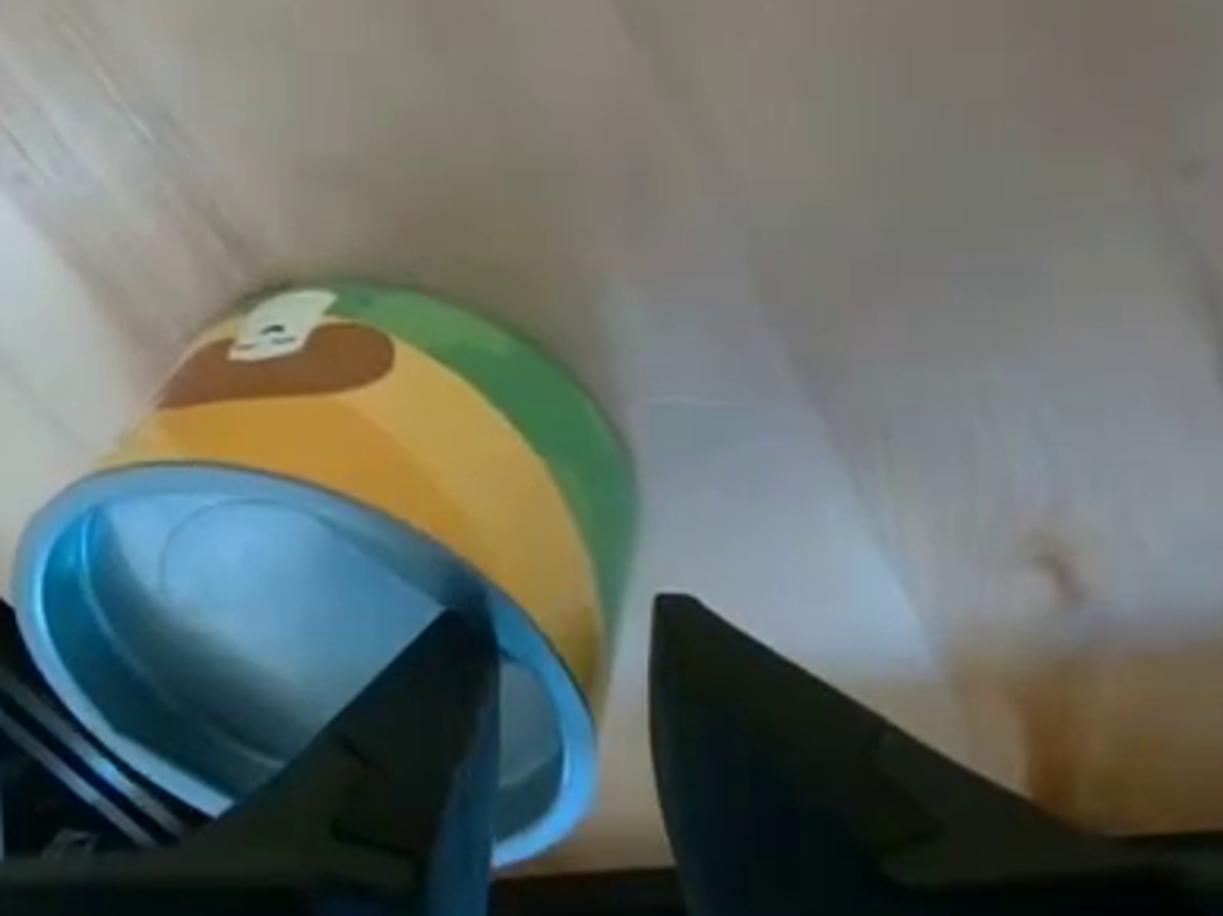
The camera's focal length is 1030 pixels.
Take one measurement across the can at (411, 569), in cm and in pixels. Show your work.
Physical size ≈ 6.0 cm
Opposite edges: (53, 502), (618, 609)
Apparent size = √((618 − 53)² + (609 − 502)²) = 575 px
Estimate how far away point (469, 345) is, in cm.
11.2
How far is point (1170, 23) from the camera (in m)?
0.081
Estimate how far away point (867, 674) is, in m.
0.137
